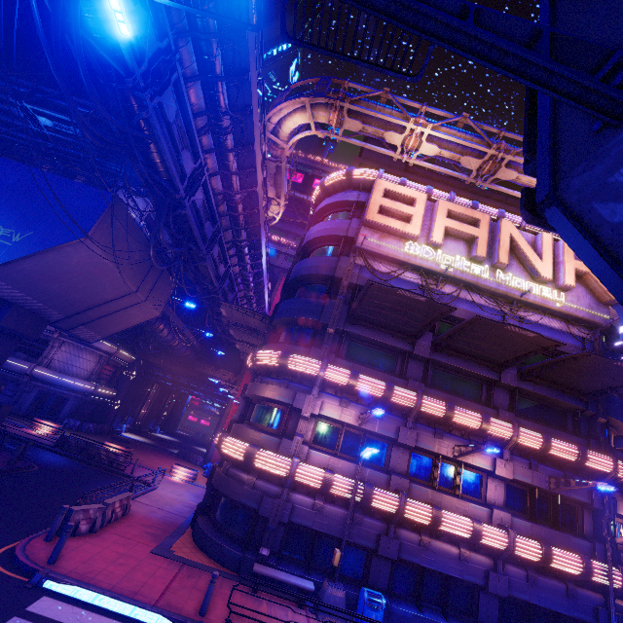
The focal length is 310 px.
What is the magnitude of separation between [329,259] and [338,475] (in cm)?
1169

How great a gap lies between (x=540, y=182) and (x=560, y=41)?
3.38 feet

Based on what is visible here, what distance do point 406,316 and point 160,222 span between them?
12891 millimetres

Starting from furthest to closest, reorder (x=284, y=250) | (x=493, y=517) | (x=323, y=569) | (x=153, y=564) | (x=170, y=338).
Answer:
1. (x=284, y=250)
2. (x=170, y=338)
3. (x=493, y=517)
4. (x=323, y=569)
5. (x=153, y=564)

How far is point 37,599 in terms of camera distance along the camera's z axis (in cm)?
823

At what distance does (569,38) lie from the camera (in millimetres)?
2334

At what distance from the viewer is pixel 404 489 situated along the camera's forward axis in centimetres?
1455

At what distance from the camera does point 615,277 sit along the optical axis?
250cm

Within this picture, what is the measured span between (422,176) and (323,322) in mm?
16325

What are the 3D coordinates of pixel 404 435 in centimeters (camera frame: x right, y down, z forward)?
(461, 615, 1544)

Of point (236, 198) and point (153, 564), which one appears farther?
point (236, 198)

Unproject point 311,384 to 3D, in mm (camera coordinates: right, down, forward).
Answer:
(-25, 3765, 16172)

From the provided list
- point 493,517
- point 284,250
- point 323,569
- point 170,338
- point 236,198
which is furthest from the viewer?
point 284,250

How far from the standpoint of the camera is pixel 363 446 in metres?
15.3

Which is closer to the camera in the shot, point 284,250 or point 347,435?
point 347,435

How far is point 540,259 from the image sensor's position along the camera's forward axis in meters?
18.6

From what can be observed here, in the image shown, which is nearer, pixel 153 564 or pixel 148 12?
pixel 148 12

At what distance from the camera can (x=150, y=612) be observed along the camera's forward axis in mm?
8867

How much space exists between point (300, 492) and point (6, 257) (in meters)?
16.5

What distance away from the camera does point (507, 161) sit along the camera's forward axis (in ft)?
60.5

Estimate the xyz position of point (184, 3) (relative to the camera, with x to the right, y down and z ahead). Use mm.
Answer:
(-2530, -6135, 6203)

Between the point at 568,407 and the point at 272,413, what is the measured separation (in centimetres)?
1649

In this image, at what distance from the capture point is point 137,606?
8906mm
